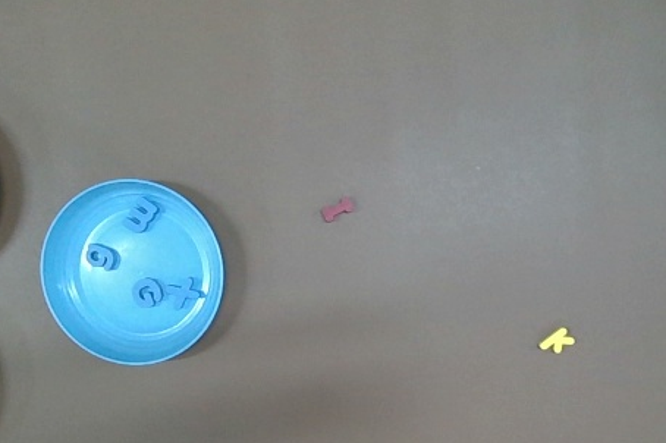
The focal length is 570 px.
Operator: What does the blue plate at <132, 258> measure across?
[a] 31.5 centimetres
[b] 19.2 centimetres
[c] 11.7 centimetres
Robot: [b] 19.2 centimetres
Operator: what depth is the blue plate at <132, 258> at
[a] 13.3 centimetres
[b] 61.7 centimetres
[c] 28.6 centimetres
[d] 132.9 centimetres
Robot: [b] 61.7 centimetres
